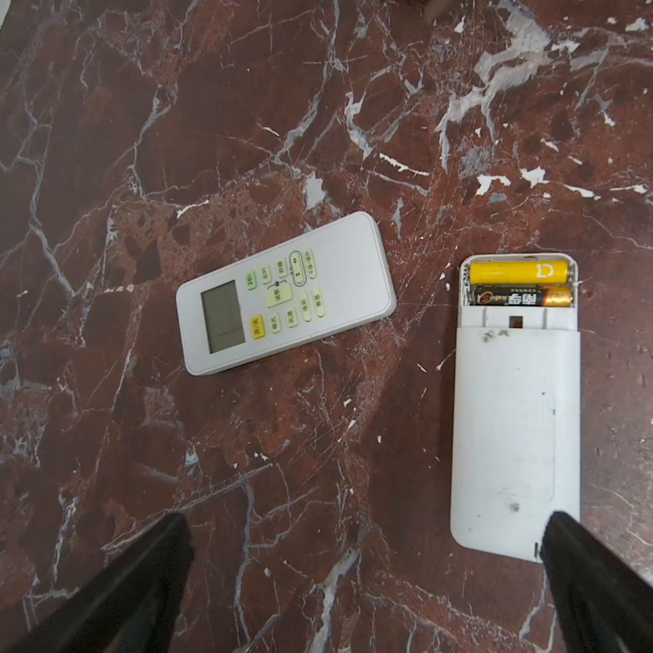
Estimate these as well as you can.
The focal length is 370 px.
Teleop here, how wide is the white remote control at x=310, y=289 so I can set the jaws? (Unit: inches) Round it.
2 in
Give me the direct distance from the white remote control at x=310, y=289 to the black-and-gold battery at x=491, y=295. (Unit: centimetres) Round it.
It's about 9 cm.
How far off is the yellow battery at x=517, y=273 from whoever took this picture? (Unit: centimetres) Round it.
Depth: 17 cm.
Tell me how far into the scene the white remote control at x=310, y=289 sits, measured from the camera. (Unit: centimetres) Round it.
It's roughly 20 cm from the lens.
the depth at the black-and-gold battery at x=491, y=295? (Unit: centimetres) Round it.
Roughly 17 cm from the viewpoint.
